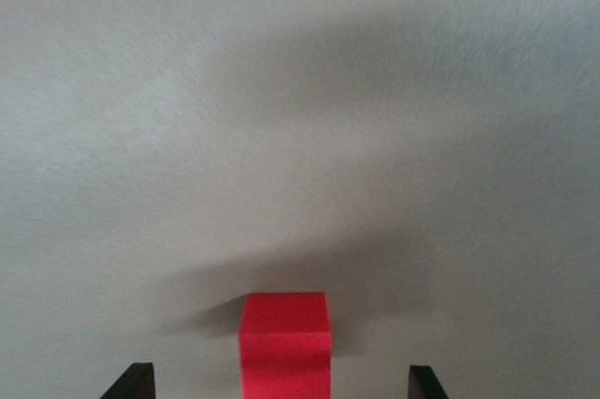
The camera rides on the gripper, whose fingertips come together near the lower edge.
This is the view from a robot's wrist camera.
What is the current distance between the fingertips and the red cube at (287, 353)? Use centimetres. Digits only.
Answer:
1.9
